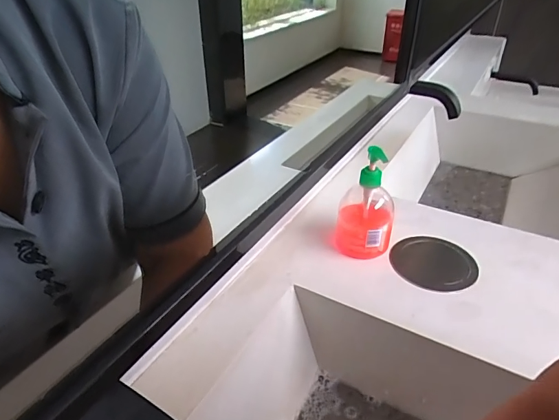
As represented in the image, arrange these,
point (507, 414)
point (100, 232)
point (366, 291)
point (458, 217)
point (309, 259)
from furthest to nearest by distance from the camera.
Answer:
1. point (458, 217)
2. point (309, 259)
3. point (366, 291)
4. point (100, 232)
5. point (507, 414)

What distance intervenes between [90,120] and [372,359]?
18.62 inches

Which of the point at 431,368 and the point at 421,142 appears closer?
the point at 431,368

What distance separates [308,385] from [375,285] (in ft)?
0.615

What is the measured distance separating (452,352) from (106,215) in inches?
16.63

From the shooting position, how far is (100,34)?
33.1cm

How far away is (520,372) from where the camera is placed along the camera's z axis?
1.525 feet

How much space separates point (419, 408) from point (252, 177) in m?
0.512

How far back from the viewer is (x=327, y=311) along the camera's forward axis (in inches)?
22.80

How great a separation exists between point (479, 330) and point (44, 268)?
0.482 meters

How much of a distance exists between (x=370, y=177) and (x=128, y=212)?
34.0cm

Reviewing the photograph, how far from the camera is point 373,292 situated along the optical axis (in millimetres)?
568

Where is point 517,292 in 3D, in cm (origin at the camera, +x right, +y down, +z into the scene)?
(32.6, 11.4, 56.5)

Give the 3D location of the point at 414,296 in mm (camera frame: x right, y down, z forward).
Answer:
(185, 118, 563)

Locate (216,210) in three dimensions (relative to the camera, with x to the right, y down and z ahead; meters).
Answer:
(-0.131, 0.001, 0.859)

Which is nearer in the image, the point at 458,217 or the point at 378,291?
the point at 378,291

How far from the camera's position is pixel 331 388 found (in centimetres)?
62.8

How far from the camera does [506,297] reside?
0.558 metres

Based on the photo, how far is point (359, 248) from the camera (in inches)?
24.15

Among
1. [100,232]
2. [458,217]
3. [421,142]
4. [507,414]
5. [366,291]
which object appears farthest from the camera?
[421,142]

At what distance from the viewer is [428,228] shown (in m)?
0.691

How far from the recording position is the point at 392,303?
0.548 metres
